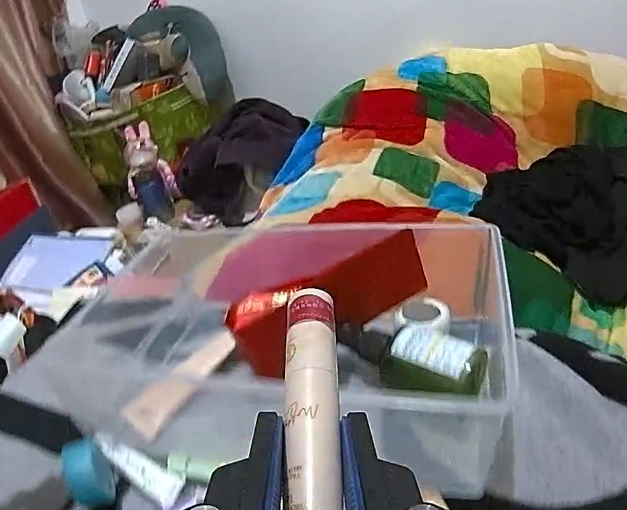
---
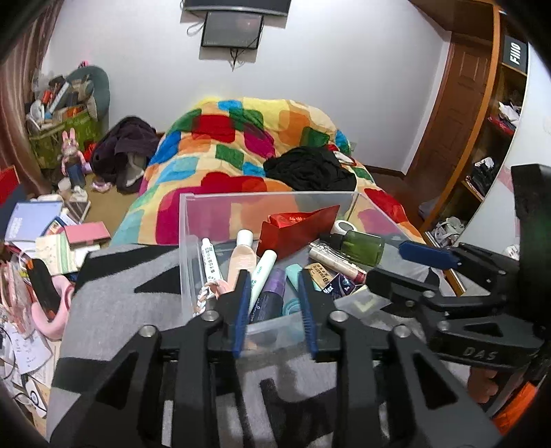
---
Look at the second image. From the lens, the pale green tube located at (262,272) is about 21 centimetres away.
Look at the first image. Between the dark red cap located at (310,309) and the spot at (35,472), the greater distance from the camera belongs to the spot at (35,472).
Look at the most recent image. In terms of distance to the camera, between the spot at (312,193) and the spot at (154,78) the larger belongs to the spot at (154,78).
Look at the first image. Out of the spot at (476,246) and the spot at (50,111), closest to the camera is the spot at (476,246).
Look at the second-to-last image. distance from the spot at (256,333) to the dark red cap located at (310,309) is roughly 14 centimetres
